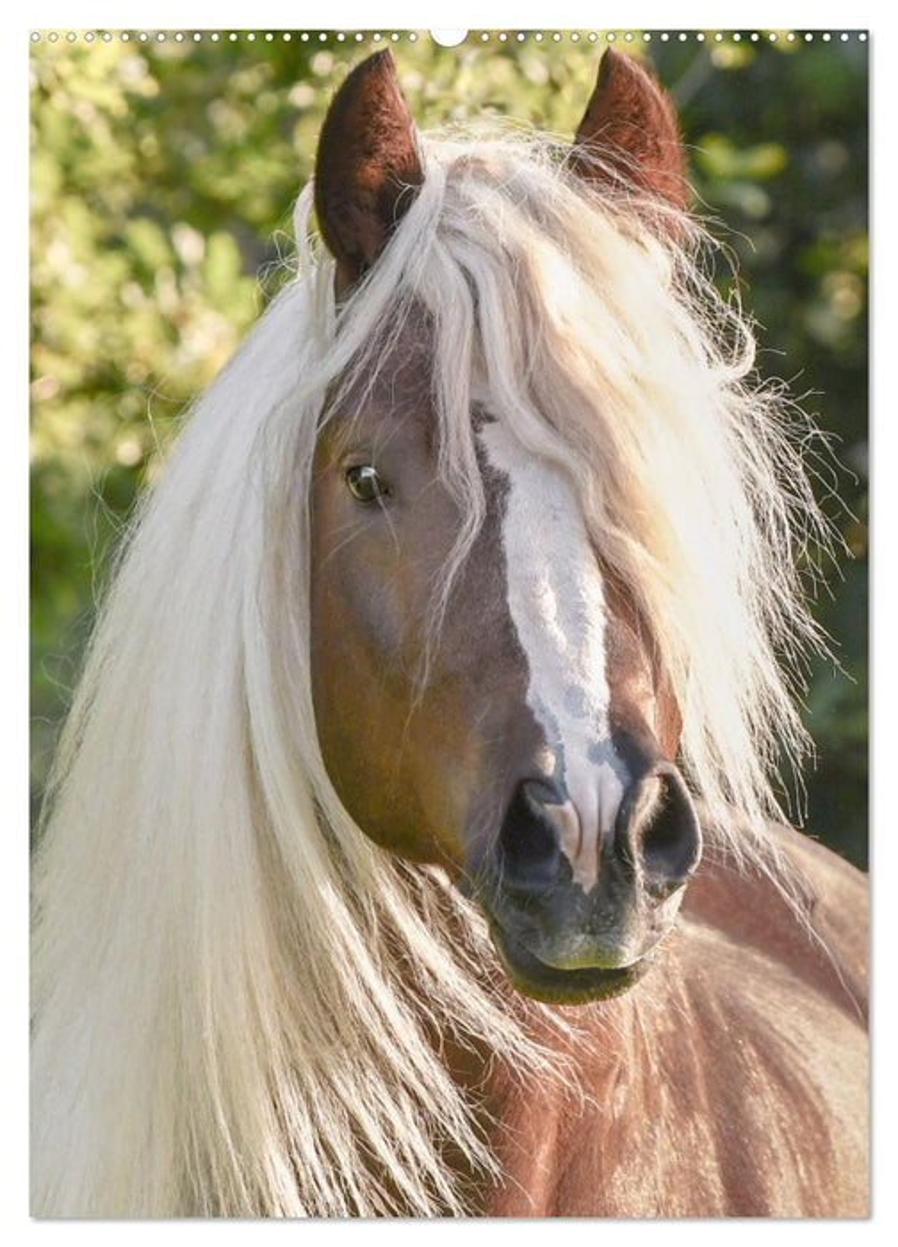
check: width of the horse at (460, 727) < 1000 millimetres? Yes.
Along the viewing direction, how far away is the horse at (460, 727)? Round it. 162 centimetres.
